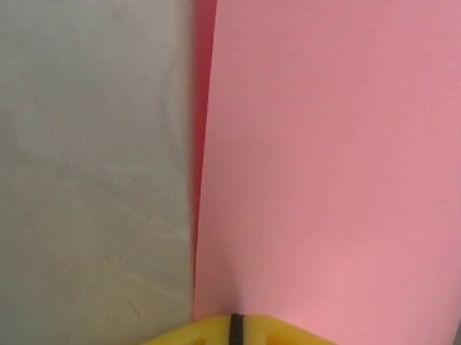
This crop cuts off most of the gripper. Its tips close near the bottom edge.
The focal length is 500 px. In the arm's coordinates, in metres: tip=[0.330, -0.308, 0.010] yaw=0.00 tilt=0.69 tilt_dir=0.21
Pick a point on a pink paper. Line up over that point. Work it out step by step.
Pink paper: pixel (372, 72)
Spot straight below the gripper: (229, 336)
Gap right in the picture ~ 0.030 m
Gap up in the picture ~ 0.048 m
Picture right, in the arm's axes = (cos(yaw), sin(yaw)) = (cos(0.00), sin(0.00)) = (1.000, 0.000)
Picture up, in the arm's axes = (-sin(yaw), cos(yaw)) = (0.000, 1.000)
Move = gap right * picture right + gap up * picture up = 0.030 * (1.000, 0.000) + 0.048 * (0.000, 1.000) = (0.030, 0.048) m
Goal = tip + move = (0.330, -0.308) + (0.030, 0.048) = (0.360, -0.260) m
Length of the move = sqrt(0.030**2 + 0.048**2) = 0.057 m
Lined up before the move (within 0.02 m)? 0.057 >= 0.02, so no
